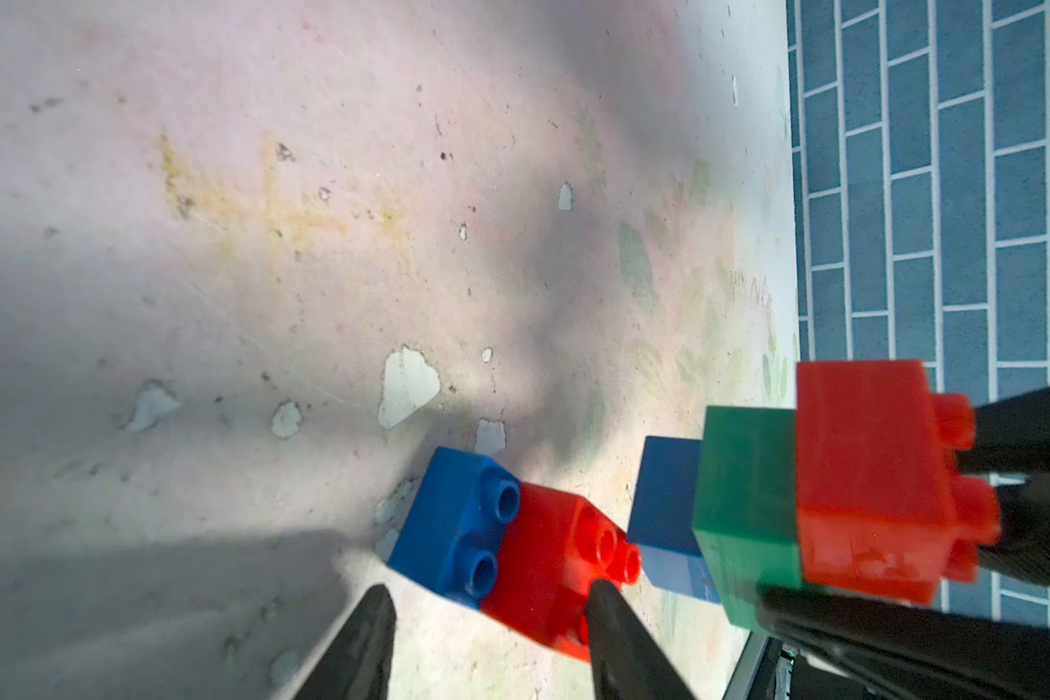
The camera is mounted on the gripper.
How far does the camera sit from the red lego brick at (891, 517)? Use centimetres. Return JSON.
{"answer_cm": 7.8}
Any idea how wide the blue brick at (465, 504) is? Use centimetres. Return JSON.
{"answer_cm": 2.3}
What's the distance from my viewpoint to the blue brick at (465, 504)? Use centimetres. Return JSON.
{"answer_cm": 10.0}
